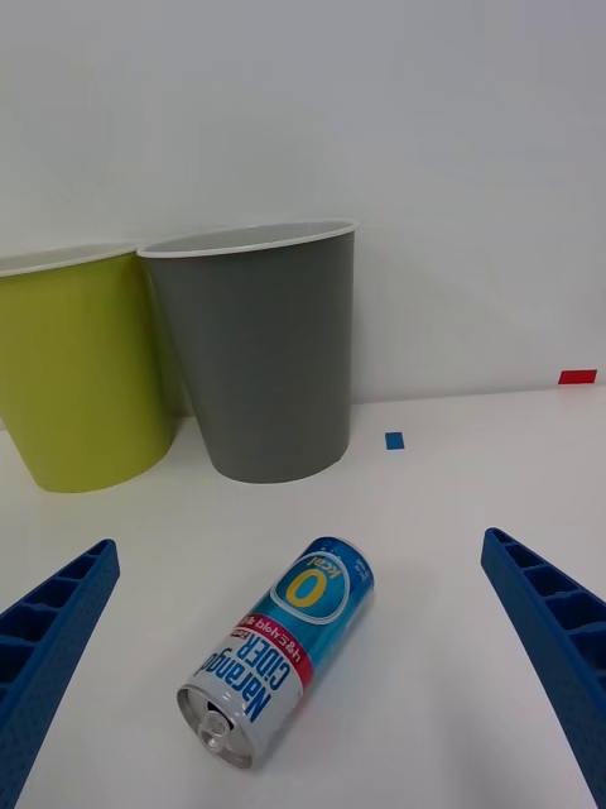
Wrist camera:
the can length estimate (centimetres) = 13.9
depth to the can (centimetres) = 26.6
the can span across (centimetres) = 5.3
